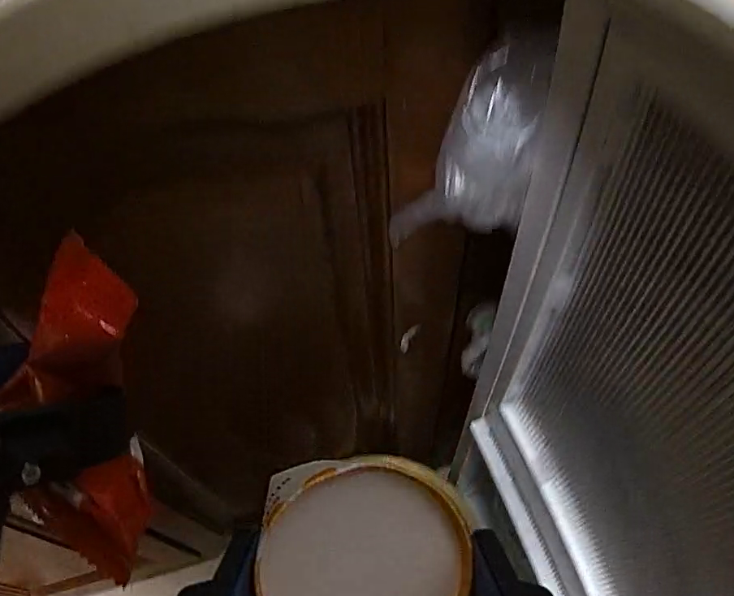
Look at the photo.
### Estimate the camera's range to the dark brown cabinet door at 216,243. Reply in plain English.
Around 24.5cm.

### Tell me how far into the scene the spot at pixel 449,511 sits, measured from the camera. Reply in plain English.
That's 10.4cm.

### What's the z-distance of the spot at pixel 366,425 from the camera? Reply in plain English.
Depth: 48.8cm.

### Can you estimate how far the white ribbed panel at 727,356 is from the dark brown cabinet door at 216,243? Reply in plain English.
Close to 23.1cm.

